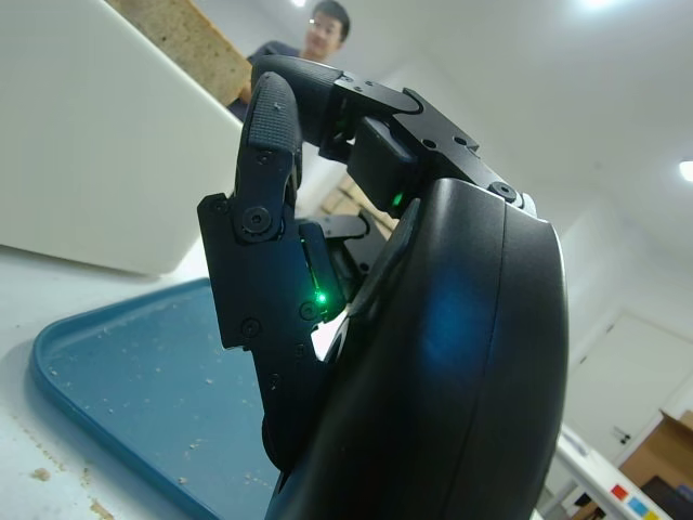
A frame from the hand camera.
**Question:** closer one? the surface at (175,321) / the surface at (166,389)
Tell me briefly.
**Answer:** Looks like the surface at (166,389).

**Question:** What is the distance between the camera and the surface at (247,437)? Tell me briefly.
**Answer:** Depth: 204 mm.

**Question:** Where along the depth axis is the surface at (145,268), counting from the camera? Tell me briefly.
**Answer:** Maybe 274 mm.

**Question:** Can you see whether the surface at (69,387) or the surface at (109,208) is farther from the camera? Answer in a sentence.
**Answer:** I'd go with the surface at (109,208).

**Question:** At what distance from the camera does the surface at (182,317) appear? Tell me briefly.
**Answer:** Close to 263 mm.

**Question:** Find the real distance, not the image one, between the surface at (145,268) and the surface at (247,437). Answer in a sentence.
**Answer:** They're about 163 mm apart.

